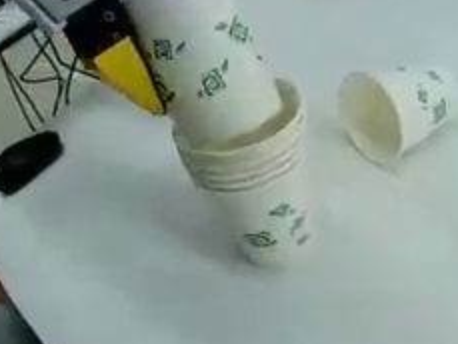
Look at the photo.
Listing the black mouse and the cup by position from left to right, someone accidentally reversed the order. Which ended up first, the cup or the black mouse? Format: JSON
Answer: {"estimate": "the cup"}
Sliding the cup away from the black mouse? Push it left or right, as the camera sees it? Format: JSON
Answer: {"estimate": "right"}
